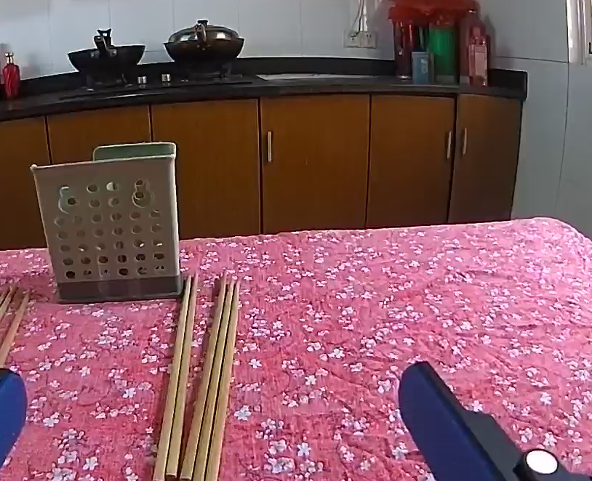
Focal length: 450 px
Q1. How far does the camera sit from the spot at (318, 213) (centimetres)?
A1. 173.3 cm

Q2. I'm trying to figure out if the spot at (120, 215) or the spot at (223, 438) is closer to the camera. Which?
A2. The spot at (223, 438)

Q3. Say whether the spot at (35, 40) sits closer to the lens than the spot at (116, 196) does. Reply YES or NO.
A3. NO

Q4. Who's closer to the camera, the spot at (412, 318) or the spot at (287, 57)?
A4. The spot at (412, 318)

Q5. Find the distance between the spot at (318, 213) and the spot at (116, 196). I need it in centimetres.
A5. 138.0 cm

